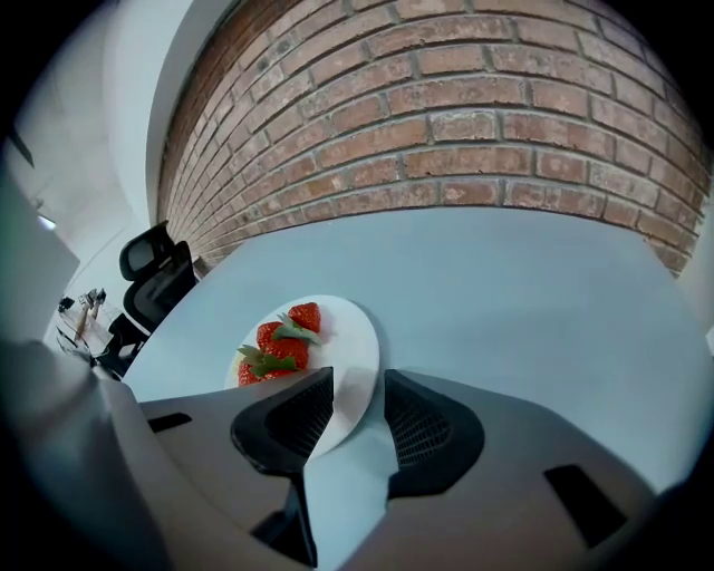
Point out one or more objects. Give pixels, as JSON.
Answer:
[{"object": "red brick wall", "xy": [503, 134]}]

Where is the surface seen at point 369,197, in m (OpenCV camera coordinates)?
(0.027, -0.196, 0.342)

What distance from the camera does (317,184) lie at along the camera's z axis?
36.7cm

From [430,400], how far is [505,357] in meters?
0.082

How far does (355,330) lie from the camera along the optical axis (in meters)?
0.138

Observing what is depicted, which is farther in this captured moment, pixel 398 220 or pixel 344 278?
pixel 398 220

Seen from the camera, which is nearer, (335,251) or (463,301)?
(463,301)

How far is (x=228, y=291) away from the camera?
12.56 inches

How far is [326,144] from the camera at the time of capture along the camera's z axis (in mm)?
289

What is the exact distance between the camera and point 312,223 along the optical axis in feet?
1.494

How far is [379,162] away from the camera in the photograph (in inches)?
11.06

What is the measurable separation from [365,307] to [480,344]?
0.108 metres

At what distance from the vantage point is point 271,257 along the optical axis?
368mm

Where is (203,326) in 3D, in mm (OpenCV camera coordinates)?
(-296, 76, 251)

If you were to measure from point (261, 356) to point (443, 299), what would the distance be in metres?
0.169

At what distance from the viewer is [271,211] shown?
19.32 inches

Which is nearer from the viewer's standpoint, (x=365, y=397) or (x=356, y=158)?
(x=365, y=397)

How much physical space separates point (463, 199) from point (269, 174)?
19.38 inches
